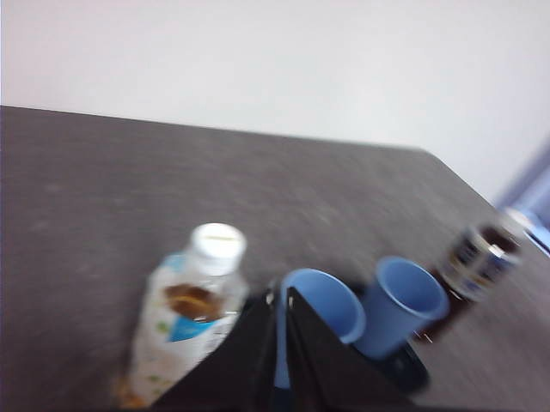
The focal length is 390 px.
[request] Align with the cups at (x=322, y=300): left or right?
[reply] Right.
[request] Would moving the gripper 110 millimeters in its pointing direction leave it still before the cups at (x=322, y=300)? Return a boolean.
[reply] True
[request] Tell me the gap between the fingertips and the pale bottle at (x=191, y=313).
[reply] 133 millimeters.
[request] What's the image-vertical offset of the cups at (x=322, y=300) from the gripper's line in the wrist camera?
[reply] Down by 162 millimeters.
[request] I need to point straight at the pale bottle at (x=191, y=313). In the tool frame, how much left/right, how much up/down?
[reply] Left by 56 millimeters and down by 74 millimeters.
